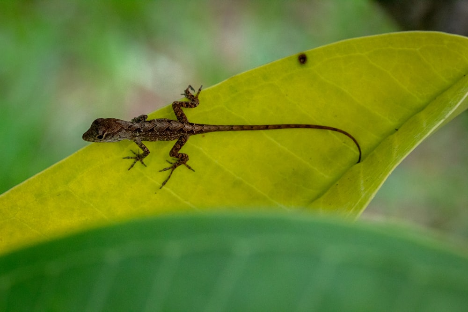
Operator: From this vantage point, how far off is the brown lizard @ x=174, y=132? Tell me briefly.
Robot: Roughly 8.6 inches.
Operator: Checking: how far is pixel x=323, y=245 from my camera right now? Tell me briefly.
Robot: Somewhere near 3.5 inches.
Operator: Which one's nearer, pixel x=10, y=76 or pixel x=443, y=250? Tell me briefly.
Robot: It's pixel x=443, y=250.
Operator: Given 8 inches, is pixel x=339, y=224 nearer the camera than that? Answer yes or no.
Robot: yes
